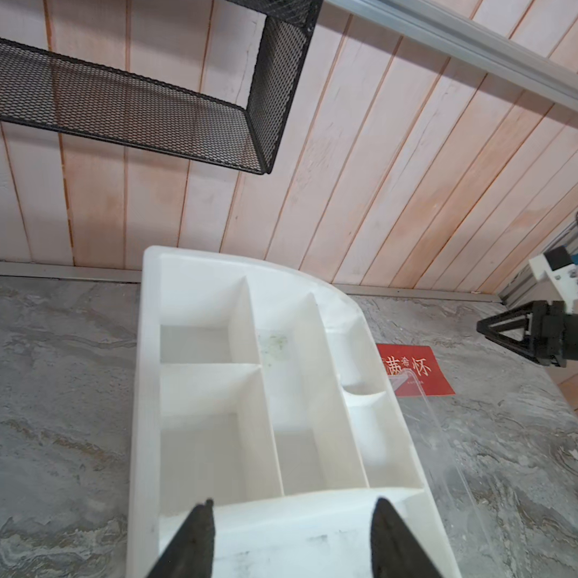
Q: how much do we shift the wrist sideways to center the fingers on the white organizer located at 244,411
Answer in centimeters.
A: left: 2.7 centimeters
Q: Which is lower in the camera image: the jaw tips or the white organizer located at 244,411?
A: the jaw tips
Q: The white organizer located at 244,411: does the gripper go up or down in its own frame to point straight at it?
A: down
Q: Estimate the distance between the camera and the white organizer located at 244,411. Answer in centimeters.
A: 20.9 centimeters
